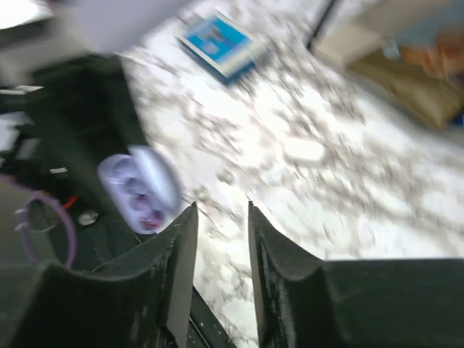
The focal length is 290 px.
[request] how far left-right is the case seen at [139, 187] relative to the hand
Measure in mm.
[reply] From here, 60 mm to the left.
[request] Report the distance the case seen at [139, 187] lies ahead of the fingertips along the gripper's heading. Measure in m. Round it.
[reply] Approximately 0.04 m.
